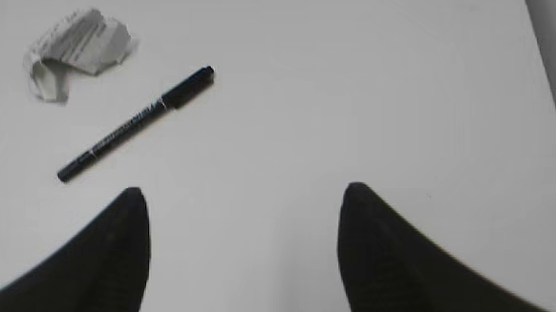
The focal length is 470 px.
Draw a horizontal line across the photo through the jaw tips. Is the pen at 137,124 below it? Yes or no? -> no
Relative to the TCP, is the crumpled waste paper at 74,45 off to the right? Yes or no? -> no
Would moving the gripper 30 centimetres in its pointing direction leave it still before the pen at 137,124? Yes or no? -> no
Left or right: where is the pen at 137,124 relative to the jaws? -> left
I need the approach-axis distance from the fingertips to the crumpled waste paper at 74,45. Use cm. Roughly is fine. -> around 25 centimetres
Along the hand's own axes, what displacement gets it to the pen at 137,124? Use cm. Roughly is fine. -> 8 centimetres to the left / 7 centimetres down / 22 centimetres forward
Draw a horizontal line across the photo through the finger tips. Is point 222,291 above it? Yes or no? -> no
